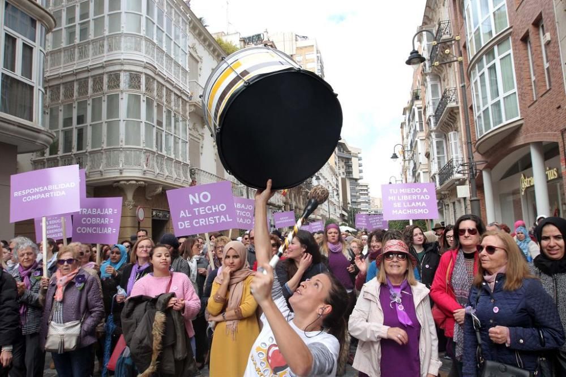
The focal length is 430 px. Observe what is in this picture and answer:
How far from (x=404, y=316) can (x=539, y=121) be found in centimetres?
1252

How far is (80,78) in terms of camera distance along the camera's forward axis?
18.1m

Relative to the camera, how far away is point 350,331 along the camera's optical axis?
11.0 feet

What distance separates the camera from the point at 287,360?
5.79 ft

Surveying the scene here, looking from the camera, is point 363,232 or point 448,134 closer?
point 363,232

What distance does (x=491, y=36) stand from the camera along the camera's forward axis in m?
15.9

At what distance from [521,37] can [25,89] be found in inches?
629

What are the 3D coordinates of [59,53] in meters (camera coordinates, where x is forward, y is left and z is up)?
(18.64, 9.73, 5.87)

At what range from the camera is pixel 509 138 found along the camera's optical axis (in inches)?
622

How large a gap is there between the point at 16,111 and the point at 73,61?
634 cm

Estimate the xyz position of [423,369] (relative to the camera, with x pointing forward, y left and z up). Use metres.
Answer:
(3.29, -1.08, -1.39)

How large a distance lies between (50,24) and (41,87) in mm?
2288

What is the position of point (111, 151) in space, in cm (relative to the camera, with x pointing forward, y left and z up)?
(1712, 687, 149)

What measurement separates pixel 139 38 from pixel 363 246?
13.0m

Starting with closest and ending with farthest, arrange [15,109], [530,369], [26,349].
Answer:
[530,369], [26,349], [15,109]

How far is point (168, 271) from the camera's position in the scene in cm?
464

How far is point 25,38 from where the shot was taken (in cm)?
1344

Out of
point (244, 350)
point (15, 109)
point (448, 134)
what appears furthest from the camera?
point (448, 134)

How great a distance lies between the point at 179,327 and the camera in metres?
4.19

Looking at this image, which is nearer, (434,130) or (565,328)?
(565,328)

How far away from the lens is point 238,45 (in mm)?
34938

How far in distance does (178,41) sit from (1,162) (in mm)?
10698
